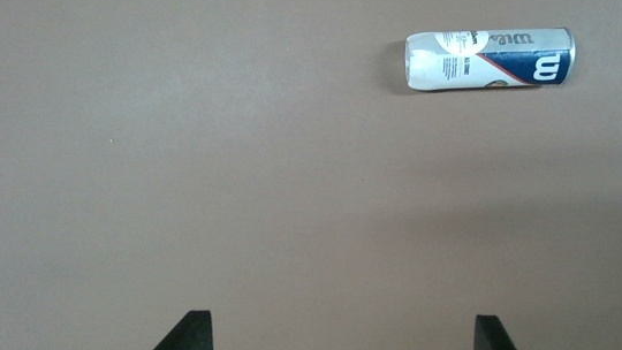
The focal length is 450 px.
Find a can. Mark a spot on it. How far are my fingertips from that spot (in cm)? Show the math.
Where the fingertips would meet: at (344, 340), depth ≈ 16.4 cm
Can: at (521, 56), depth ≈ 56.8 cm
Ahead = object depth − fingertip depth = 56.8 − 16.4 = 40.4 cm
Right of the fingertips ≈ 20.1 cm
Down from the fingertips ≈ -20.9 cm
Distance = √(ahead² + right² + down²) = √(40.4² + 20.1² + (-20.9)²) = 49.7 cm
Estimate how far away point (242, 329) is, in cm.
68.1
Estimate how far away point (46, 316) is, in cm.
67.0
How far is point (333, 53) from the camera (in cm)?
63.5
